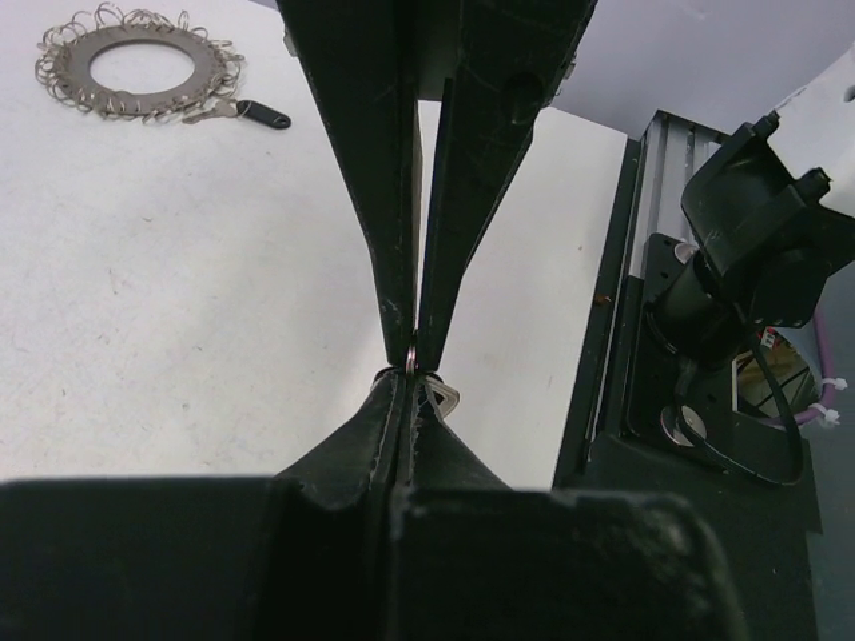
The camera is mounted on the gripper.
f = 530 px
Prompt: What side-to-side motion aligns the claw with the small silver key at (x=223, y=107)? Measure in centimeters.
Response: Just about 17.3 cm to the left.

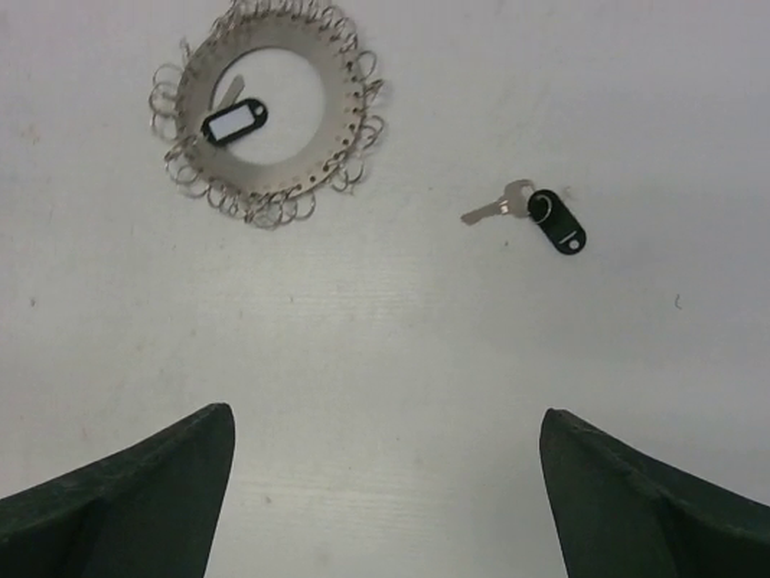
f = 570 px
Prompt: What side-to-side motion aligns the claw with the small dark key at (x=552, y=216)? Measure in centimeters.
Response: Just about 10.5 cm to the right.

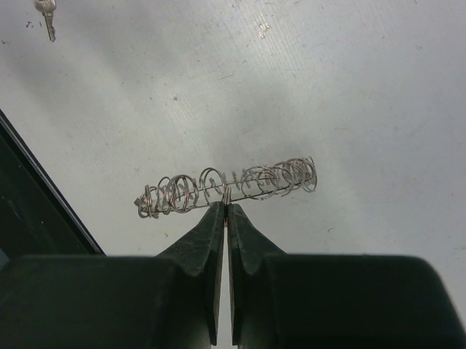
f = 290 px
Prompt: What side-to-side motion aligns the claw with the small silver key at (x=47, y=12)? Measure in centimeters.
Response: Just about 21.6 cm to the left.

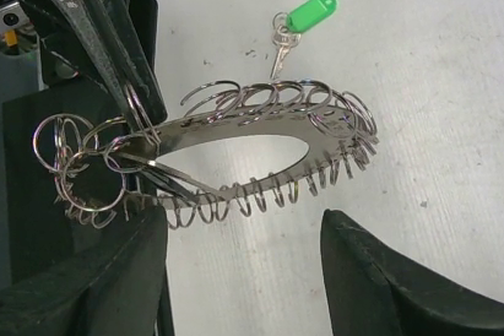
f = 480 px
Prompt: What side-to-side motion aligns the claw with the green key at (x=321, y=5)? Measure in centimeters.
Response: Just about 6.5 cm to the right.

